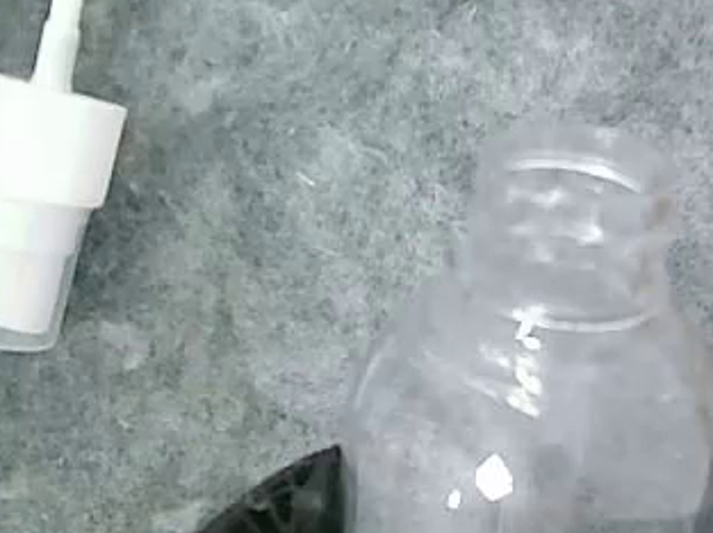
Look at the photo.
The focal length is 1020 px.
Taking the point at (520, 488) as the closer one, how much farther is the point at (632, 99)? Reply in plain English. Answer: 4.7 cm farther.
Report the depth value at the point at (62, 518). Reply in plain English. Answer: The camera is 18.1 cm from the point at (62, 518).
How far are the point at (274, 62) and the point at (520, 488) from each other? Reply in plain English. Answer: About 8.6 cm apart.
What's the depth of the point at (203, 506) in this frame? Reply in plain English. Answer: The depth is 17.9 cm.
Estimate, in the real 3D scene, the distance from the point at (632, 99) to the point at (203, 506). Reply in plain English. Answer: They're about 10.1 cm apart.
